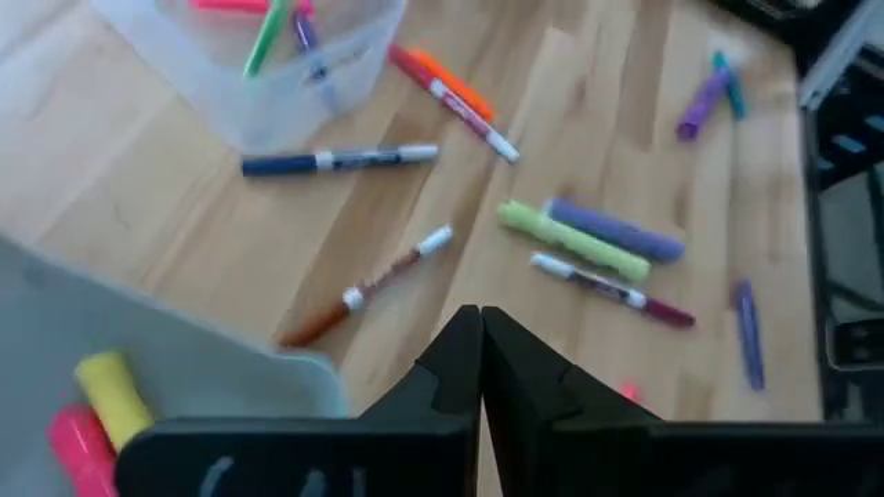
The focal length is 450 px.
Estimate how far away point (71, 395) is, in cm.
21.4
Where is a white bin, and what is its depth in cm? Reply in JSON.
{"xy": [203, 374], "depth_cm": 23.4}
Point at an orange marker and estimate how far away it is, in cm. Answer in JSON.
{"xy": [419, 54], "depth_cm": 36.8}
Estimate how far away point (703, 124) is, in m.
0.46
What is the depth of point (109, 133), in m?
0.27
